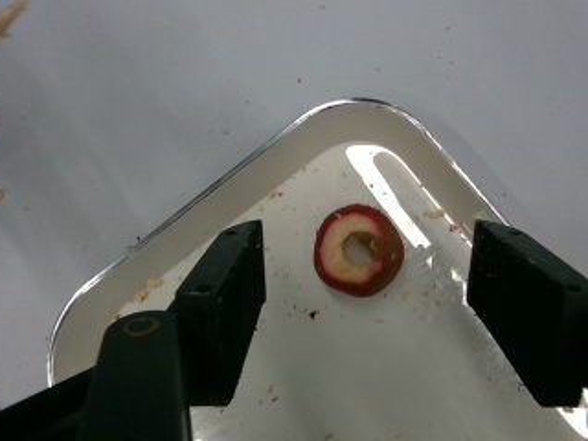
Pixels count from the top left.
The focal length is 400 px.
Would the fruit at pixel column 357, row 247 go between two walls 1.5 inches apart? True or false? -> True.
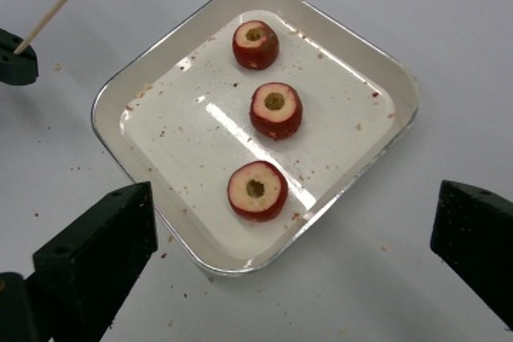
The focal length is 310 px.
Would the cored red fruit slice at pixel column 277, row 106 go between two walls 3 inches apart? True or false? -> True.
